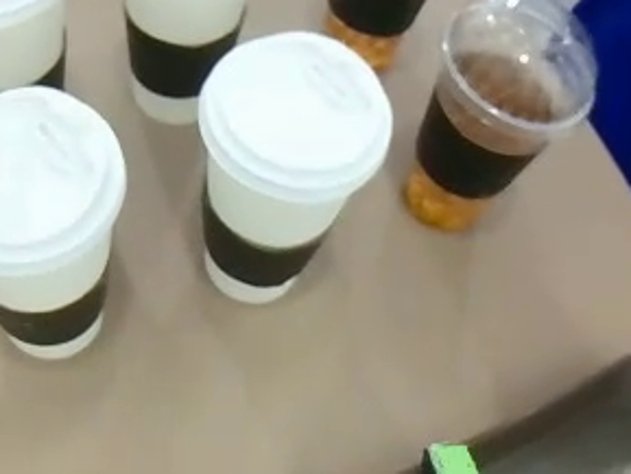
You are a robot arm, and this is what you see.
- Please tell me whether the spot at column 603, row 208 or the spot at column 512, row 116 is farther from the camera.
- The spot at column 603, row 208 is more distant.
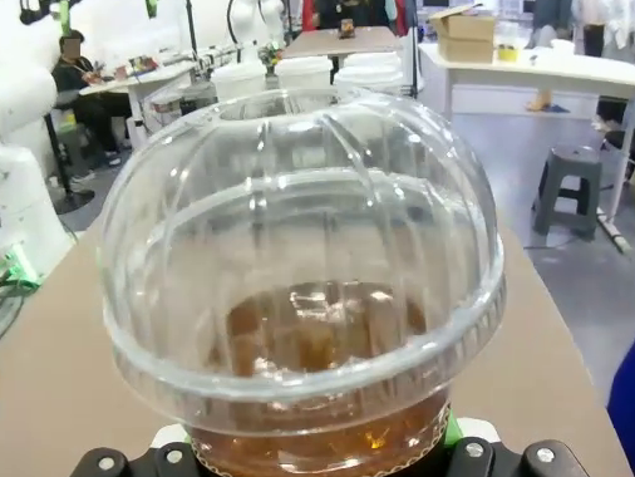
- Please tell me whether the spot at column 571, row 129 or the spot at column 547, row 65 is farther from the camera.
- The spot at column 571, row 129 is more distant.
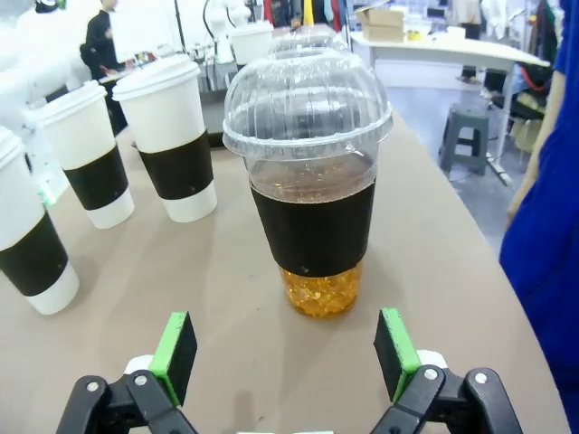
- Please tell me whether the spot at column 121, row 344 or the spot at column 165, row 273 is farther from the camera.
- The spot at column 165, row 273 is more distant.
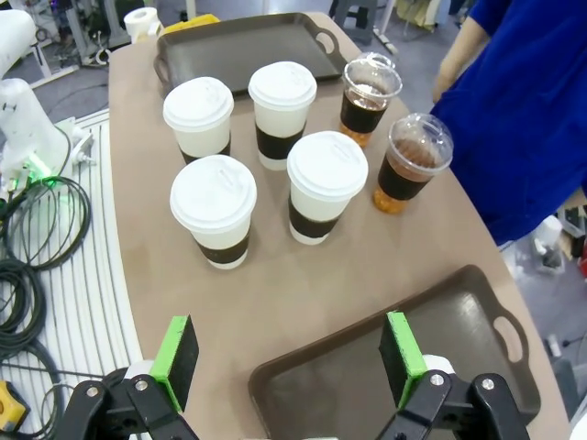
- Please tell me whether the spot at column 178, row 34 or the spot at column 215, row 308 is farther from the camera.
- The spot at column 178, row 34 is more distant.
